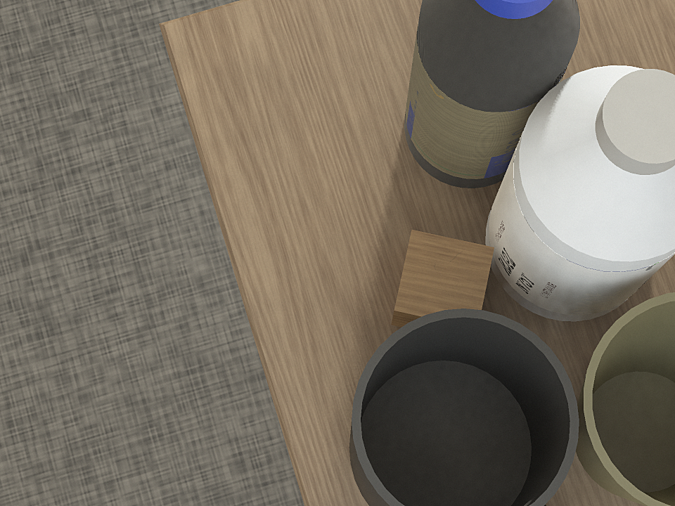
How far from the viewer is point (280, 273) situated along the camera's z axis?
0.610 metres

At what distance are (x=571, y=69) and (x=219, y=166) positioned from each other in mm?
154

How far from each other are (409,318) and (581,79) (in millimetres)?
129

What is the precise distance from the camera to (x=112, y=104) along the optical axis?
144.4 centimetres

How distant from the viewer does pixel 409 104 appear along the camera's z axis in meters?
0.584

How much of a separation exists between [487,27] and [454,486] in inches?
7.83

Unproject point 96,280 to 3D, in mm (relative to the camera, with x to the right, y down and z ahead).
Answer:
(-227, 26, 1407)

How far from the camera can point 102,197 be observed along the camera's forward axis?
1424 mm

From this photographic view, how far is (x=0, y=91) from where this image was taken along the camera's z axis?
1.447 meters

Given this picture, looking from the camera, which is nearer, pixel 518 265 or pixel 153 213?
pixel 518 265

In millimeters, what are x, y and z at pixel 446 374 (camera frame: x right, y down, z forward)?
(44, 49, 597)

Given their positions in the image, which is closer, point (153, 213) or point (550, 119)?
point (550, 119)

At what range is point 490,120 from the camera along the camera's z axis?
1.729ft

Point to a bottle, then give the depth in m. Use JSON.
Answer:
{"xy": [588, 195], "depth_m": 0.478}

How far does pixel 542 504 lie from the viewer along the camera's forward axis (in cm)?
48.7

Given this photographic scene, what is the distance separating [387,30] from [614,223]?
0.187 m

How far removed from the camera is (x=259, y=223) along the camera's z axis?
2.017ft

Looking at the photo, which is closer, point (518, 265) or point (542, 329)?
point (518, 265)
